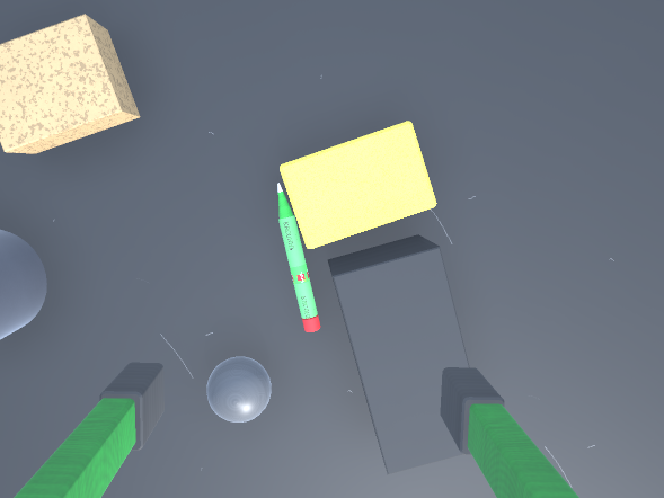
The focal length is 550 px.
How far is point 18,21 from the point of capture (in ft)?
1.132

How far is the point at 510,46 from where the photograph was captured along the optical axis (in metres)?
0.366

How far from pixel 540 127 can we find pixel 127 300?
30.4 centimetres

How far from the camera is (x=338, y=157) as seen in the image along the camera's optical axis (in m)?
0.345

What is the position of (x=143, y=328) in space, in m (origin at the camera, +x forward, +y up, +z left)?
(0.379, -0.055, 0.131)

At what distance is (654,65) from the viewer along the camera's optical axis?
374 mm

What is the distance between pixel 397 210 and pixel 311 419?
0.536ft

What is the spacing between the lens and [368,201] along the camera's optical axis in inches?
13.77

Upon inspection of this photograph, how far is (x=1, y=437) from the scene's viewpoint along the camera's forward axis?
1.260ft

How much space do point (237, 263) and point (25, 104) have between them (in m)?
0.161

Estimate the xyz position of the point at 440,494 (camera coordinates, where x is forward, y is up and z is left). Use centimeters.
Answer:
(40.9, -18.0, -7.9)

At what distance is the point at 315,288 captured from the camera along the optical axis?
0.382m

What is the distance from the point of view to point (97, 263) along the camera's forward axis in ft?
1.215
